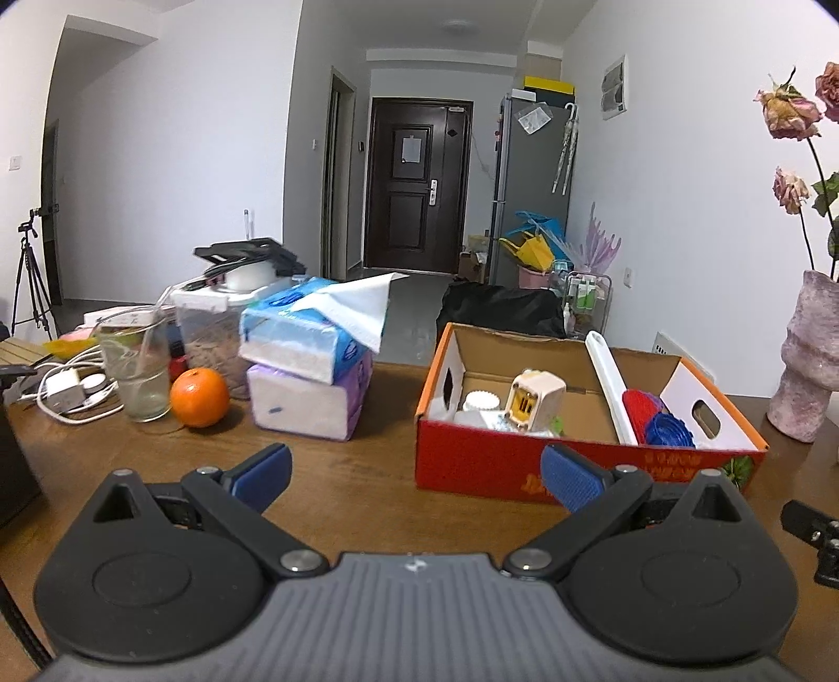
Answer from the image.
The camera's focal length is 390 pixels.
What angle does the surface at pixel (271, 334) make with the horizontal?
83°.
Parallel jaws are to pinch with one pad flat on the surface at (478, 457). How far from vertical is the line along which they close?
86°.
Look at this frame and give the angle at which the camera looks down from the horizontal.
21°.
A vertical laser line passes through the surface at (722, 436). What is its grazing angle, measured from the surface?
12°.
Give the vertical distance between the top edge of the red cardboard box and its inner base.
68 mm.
